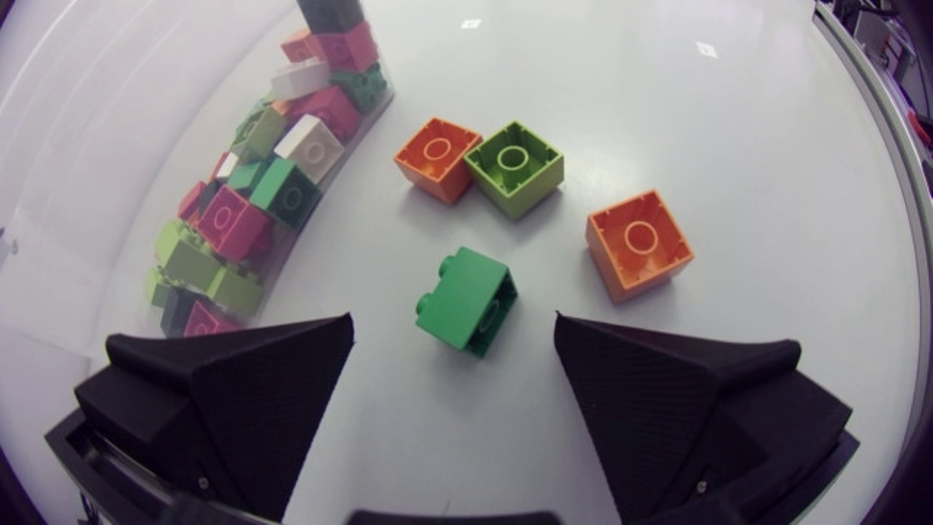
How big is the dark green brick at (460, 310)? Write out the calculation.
Real span ≈ 3.1 cm
Edges: (443, 343), (490, 259)
Apparent span = √((490 - 443)² + (343 - 259)²) = 96 px
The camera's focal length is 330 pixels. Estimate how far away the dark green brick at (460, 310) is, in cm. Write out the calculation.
Distance from the camera = focal length · real span / apparent span = 330 · 3.1 / 96 = 10.7 cm
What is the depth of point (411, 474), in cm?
11.0
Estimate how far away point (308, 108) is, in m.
0.157
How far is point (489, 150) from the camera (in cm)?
14.7
